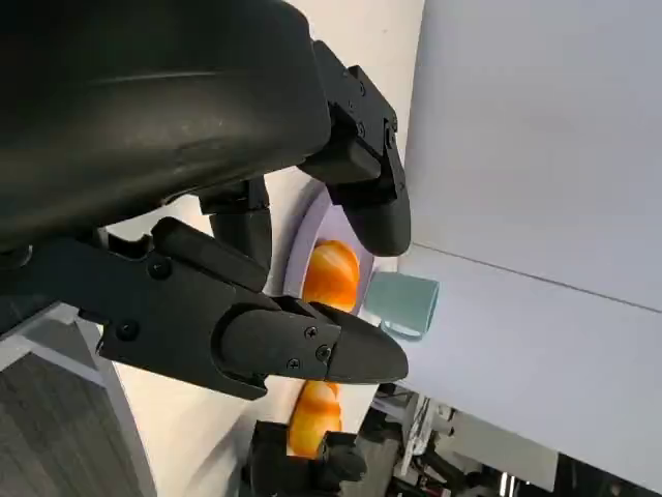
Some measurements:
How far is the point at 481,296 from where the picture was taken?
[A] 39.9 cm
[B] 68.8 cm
B
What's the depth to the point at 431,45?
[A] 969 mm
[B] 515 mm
B
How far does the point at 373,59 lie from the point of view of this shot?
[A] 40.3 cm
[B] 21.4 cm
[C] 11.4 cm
A
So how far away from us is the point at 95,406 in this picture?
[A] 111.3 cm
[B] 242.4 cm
A
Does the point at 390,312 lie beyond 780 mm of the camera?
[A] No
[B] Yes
A
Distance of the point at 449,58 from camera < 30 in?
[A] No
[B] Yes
B
